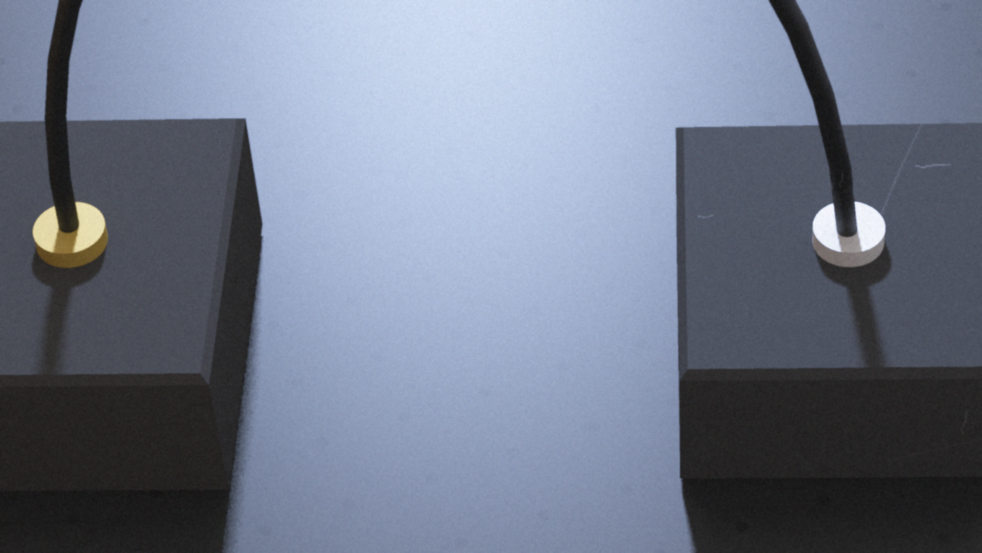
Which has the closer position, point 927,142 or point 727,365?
point 727,365

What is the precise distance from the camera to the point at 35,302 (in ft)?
2.215

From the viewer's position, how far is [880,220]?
67.6 centimetres

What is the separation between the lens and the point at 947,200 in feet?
2.253

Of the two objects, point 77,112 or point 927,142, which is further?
point 77,112

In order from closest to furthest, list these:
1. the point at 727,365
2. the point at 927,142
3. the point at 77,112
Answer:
the point at 727,365, the point at 927,142, the point at 77,112

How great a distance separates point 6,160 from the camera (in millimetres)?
710

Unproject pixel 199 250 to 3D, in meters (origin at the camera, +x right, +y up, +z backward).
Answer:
(-0.072, 0.006, -0.684)

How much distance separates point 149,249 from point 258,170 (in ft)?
0.276

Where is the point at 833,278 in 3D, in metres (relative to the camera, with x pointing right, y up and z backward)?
(0.082, 0.000, -0.671)

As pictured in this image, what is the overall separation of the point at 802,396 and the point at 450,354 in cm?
10.2

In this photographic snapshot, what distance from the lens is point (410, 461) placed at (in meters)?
0.690

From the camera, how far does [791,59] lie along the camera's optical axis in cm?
78.4

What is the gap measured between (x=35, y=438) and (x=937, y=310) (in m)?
0.218

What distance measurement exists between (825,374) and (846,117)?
0.134 metres

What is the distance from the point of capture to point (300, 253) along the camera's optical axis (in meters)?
0.742

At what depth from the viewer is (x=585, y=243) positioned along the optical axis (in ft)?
2.423

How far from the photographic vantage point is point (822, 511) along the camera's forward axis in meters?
0.673

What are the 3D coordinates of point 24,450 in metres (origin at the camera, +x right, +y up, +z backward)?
(-0.113, -0.042, -0.677)

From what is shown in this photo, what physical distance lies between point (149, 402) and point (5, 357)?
0.036 metres

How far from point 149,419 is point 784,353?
152 mm

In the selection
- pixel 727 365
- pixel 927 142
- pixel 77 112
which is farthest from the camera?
pixel 77 112
